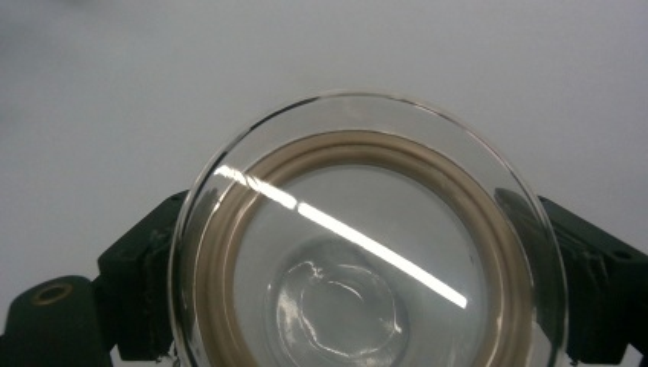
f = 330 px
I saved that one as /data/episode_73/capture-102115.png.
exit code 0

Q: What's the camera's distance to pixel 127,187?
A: 0.200 metres.
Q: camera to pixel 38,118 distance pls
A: 0.224 metres.
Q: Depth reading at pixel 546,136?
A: 0.209 metres.
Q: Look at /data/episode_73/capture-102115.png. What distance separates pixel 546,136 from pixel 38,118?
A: 0.335 metres.
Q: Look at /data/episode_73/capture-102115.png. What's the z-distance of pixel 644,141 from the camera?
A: 0.205 metres.
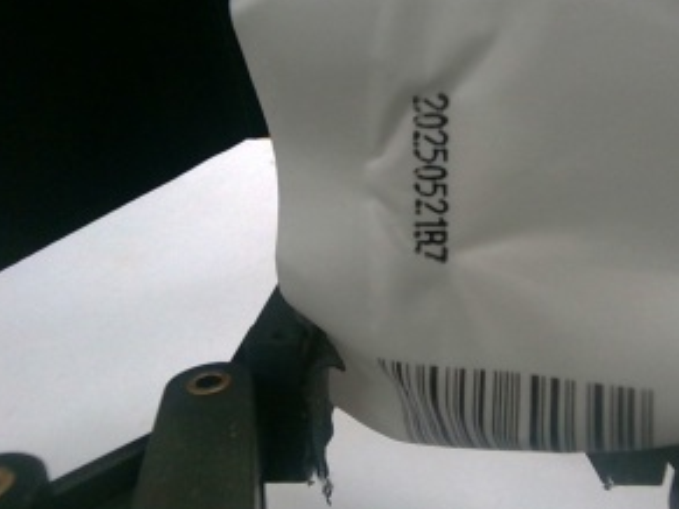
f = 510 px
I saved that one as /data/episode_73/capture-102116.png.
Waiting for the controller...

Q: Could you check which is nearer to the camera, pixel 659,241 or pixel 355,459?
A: Pixel 659,241.
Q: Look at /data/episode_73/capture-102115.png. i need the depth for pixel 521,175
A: 0.198 metres.
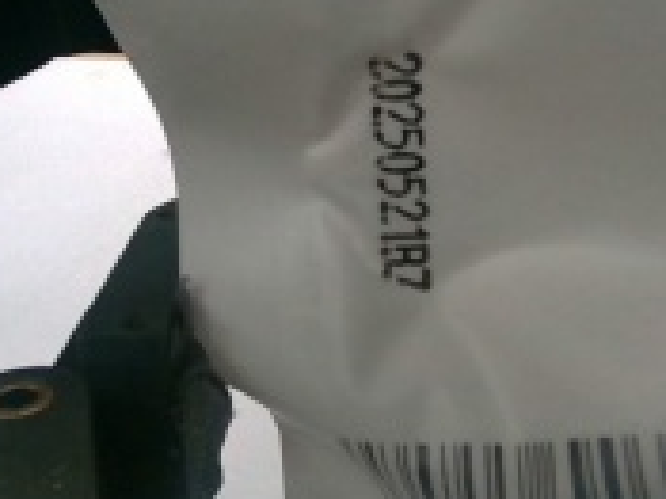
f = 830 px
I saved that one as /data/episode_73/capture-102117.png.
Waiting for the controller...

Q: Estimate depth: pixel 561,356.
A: 0.067 metres.
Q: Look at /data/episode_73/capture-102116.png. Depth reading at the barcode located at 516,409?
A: 0.066 metres.
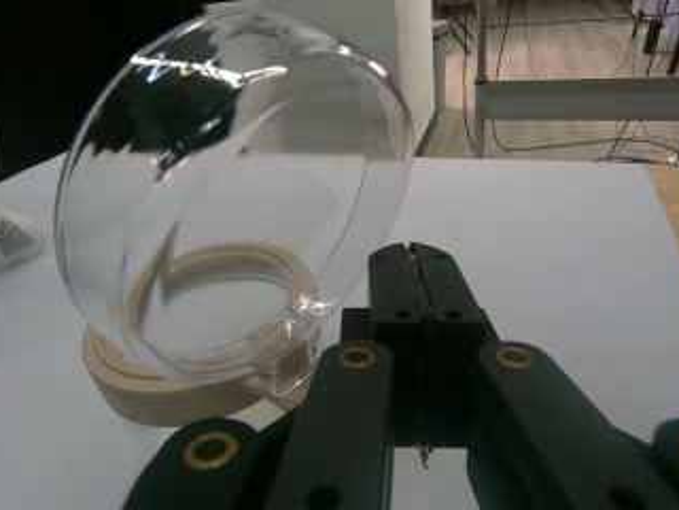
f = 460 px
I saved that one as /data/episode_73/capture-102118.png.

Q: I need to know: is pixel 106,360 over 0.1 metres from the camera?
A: Yes.
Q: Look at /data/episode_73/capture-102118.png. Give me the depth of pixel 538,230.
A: 0.339 metres.
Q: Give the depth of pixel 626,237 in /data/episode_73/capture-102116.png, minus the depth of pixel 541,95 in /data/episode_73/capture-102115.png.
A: -0.164 metres.
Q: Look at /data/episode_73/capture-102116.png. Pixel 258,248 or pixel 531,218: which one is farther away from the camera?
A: Pixel 258,248.
